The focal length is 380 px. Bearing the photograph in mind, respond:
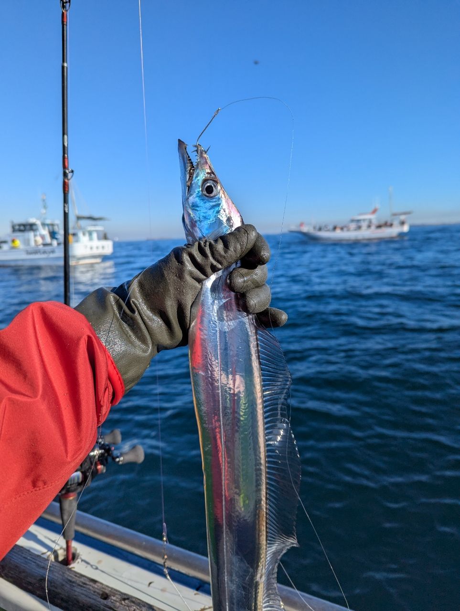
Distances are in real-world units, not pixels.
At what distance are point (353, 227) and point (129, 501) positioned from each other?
7121cm

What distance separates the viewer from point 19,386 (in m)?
1.19

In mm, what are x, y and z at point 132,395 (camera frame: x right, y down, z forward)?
(-2053, 1888, 7871)

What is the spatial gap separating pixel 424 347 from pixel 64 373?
349 inches

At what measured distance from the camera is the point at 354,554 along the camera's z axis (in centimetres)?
364

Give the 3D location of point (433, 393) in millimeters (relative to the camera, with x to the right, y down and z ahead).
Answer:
(3457, 1486, 6363)

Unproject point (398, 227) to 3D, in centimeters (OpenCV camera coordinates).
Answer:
(2748, -1273, 6119)

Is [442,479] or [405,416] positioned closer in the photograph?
[442,479]

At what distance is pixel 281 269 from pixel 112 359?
25069 mm

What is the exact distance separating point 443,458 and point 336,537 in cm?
193

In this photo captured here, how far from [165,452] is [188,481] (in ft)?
2.45

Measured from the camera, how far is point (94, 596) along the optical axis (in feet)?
7.27

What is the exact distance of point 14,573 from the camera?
2.44 m

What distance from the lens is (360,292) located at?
16.1 m

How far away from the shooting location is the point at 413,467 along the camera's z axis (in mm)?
4691

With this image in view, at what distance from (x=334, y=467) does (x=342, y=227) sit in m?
67.8

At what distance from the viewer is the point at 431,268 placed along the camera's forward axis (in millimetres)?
22500

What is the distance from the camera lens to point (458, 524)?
3836 millimetres

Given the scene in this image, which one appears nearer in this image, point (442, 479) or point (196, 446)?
point (442, 479)

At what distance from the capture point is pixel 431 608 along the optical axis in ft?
10.2

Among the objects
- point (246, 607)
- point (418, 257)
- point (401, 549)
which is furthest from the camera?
point (418, 257)

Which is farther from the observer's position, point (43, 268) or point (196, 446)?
point (43, 268)

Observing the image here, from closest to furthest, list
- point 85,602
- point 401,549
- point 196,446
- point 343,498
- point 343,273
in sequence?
point 85,602
point 401,549
point 343,498
point 196,446
point 343,273
